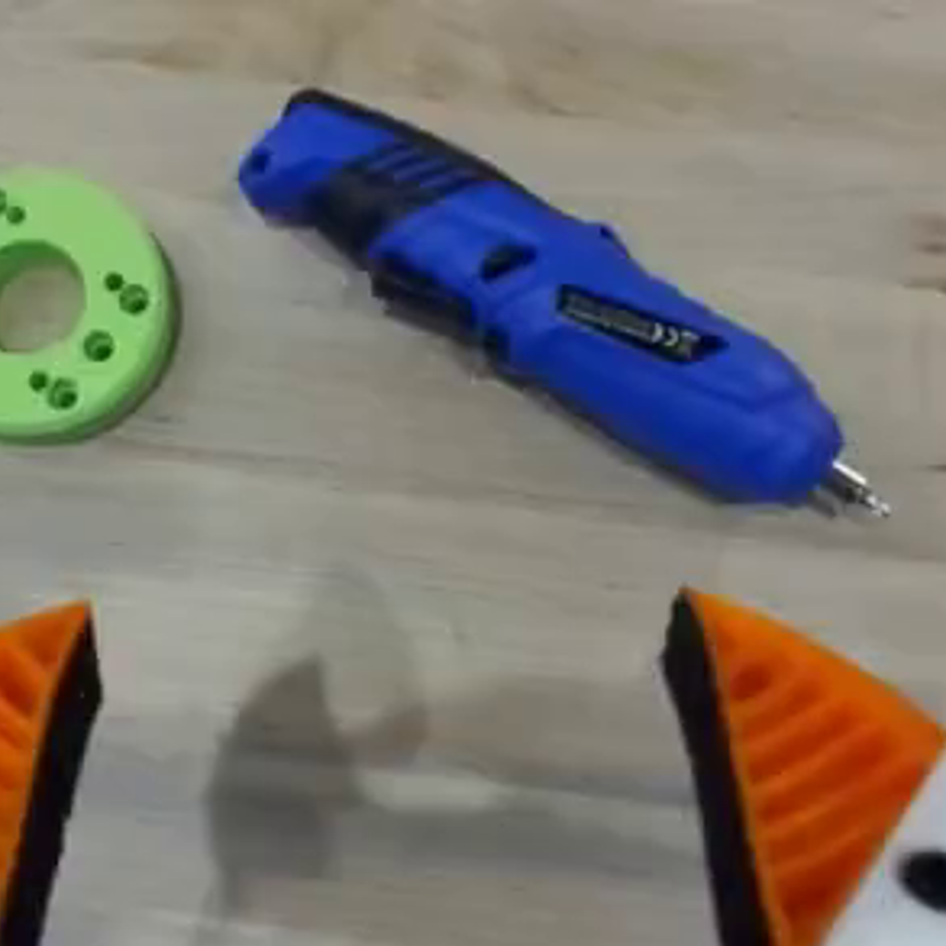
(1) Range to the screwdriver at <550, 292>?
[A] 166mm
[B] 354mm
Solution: B
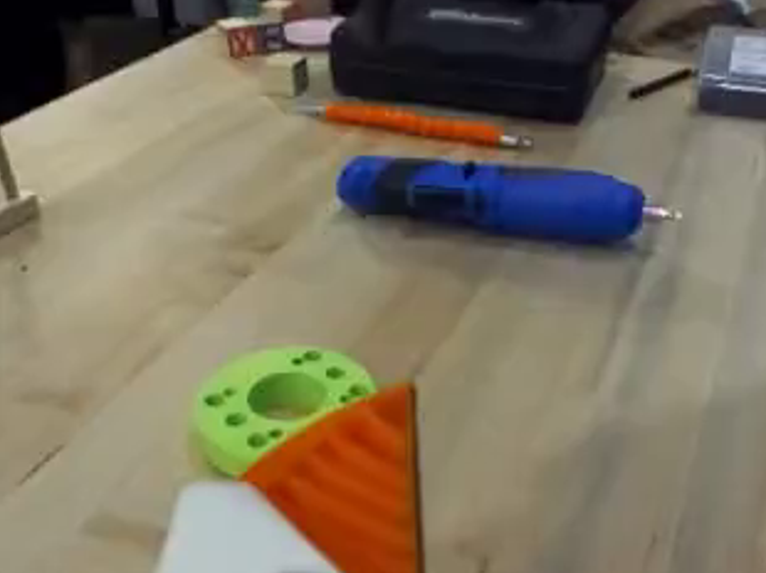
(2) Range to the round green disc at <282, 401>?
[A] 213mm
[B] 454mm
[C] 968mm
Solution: B
